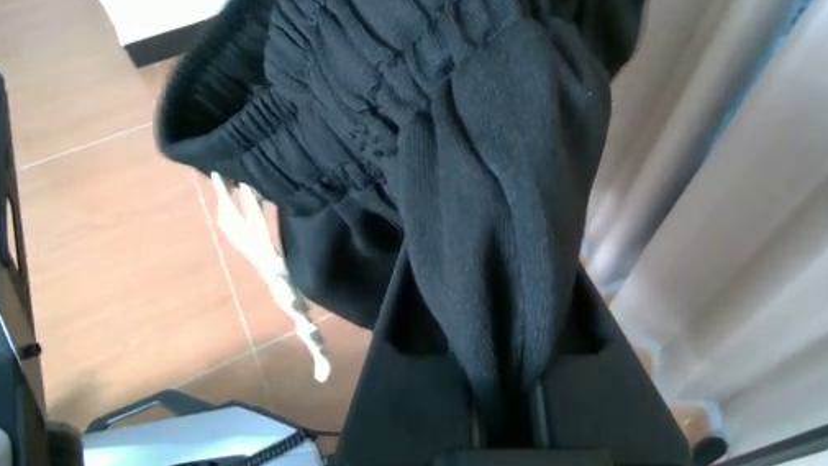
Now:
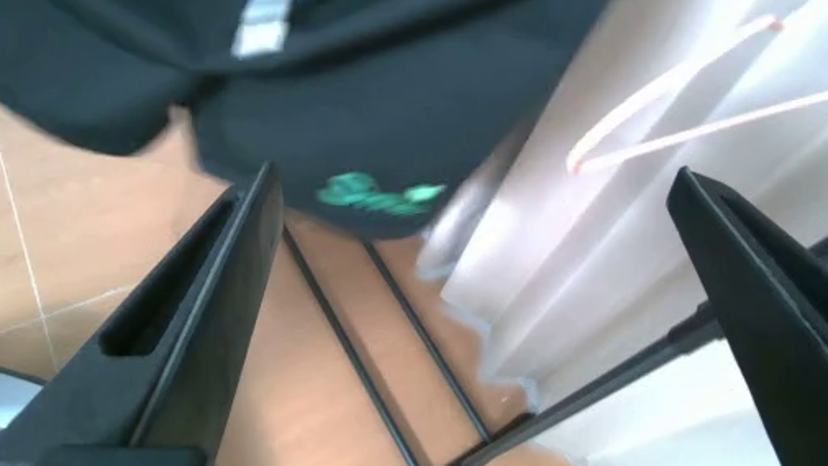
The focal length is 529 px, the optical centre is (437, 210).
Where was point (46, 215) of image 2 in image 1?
[245, 260]
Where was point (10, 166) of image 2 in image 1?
[213, 219]
